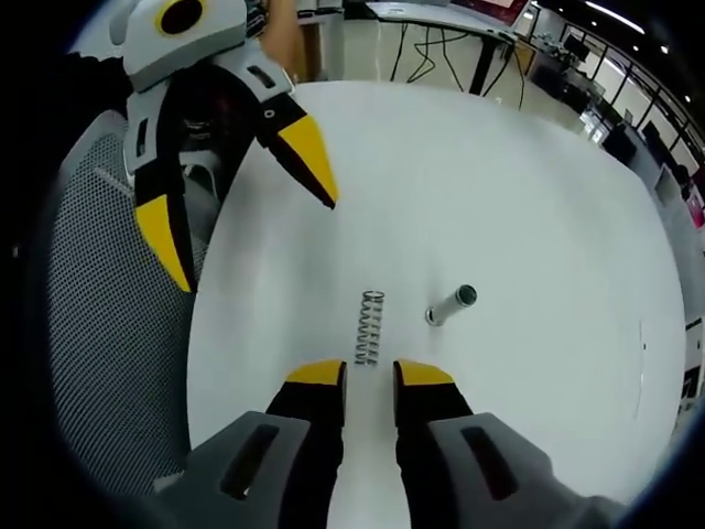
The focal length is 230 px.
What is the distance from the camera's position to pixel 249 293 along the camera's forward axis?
0.170m

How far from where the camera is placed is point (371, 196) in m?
0.209

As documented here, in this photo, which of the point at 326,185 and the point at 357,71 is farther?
the point at 357,71

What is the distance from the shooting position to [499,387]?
138mm

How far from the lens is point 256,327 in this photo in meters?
0.159

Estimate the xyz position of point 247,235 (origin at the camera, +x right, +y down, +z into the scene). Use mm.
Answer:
(-103, -24, 193)

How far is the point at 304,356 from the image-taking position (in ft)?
0.497

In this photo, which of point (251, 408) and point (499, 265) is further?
point (499, 265)

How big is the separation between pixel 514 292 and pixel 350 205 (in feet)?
0.544

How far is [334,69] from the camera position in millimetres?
1769

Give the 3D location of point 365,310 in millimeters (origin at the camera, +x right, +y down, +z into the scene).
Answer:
(3, 35, 166)

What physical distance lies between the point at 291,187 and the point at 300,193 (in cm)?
1.3

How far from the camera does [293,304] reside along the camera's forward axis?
167 mm

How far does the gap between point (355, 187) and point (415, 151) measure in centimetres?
9.0

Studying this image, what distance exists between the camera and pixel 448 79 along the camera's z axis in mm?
1530

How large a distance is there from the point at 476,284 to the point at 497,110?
352 millimetres

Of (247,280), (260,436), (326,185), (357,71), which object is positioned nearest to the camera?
(260,436)

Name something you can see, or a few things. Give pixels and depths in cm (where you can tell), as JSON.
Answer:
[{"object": "mesh chair", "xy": [110, 331]}, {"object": "spring", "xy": [370, 325], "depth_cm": 16.1}, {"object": "pin", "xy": [453, 305], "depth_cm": 11.8}]
